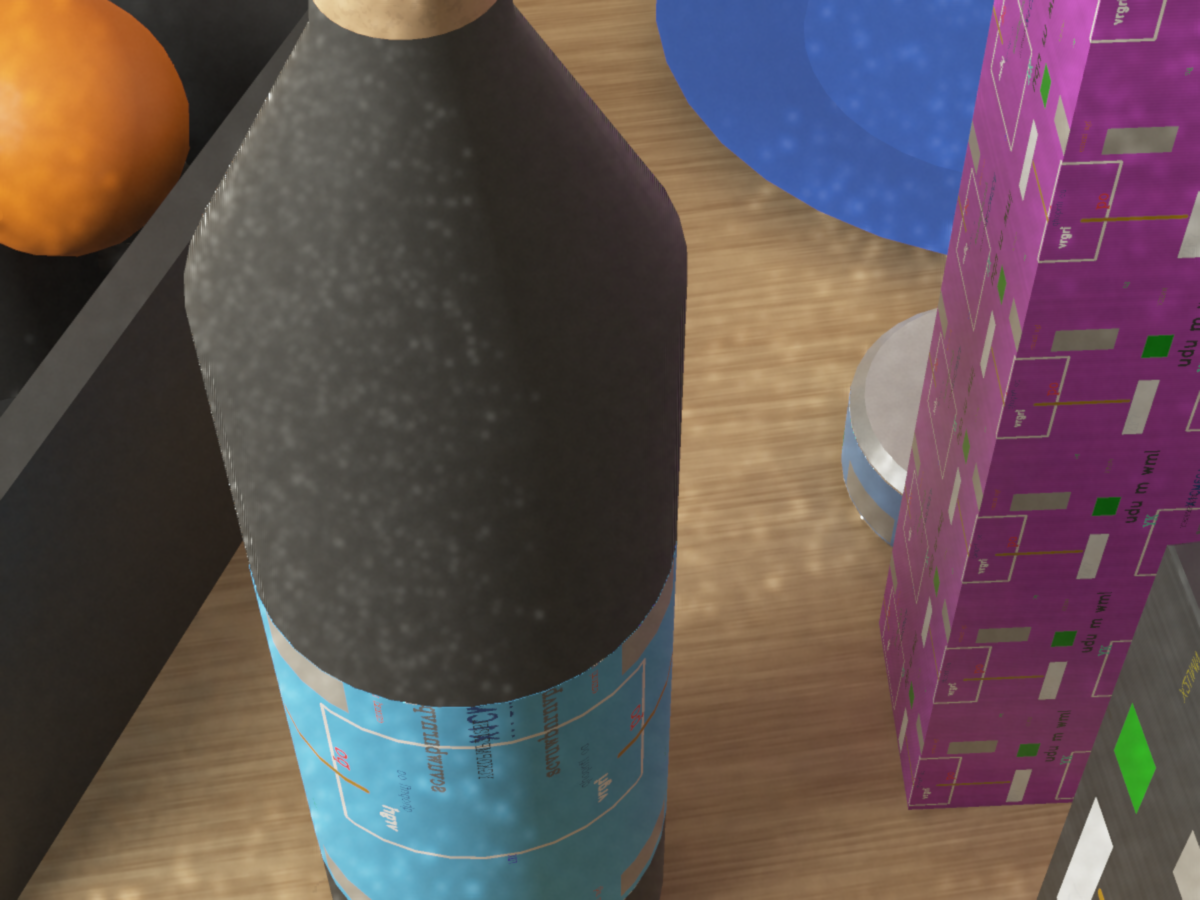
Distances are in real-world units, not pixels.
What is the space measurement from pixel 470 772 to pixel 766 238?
0.31m

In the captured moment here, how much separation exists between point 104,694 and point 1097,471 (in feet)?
0.89

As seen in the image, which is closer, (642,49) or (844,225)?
(844,225)

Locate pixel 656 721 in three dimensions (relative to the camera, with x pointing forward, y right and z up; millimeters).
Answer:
(443, 12, -59)

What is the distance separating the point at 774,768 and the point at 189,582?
0.568ft

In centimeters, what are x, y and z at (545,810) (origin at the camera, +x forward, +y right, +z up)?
(42.7, -1.2, -7.6)

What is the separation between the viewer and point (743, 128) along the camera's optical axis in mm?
688

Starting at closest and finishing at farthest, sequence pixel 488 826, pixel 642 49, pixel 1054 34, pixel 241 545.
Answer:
pixel 1054 34 < pixel 488 826 < pixel 241 545 < pixel 642 49

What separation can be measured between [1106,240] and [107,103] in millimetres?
271

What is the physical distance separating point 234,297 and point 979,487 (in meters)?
0.18

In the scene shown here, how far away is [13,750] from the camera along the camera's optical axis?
50.5 centimetres

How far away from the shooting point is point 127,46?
0.53m

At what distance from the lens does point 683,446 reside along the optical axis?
624mm

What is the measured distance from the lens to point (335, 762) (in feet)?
1.39

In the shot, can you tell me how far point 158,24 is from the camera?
61.2 centimetres

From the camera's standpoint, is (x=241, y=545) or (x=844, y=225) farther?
(x=844, y=225)

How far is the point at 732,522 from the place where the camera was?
60.6 cm

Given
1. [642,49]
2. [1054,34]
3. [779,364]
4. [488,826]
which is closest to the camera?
[1054,34]

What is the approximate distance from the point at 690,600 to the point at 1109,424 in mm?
195

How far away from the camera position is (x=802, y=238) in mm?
679

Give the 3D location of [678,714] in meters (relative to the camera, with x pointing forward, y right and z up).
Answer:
(0.565, 0.022, -0.074)

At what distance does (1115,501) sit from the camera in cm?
43.8
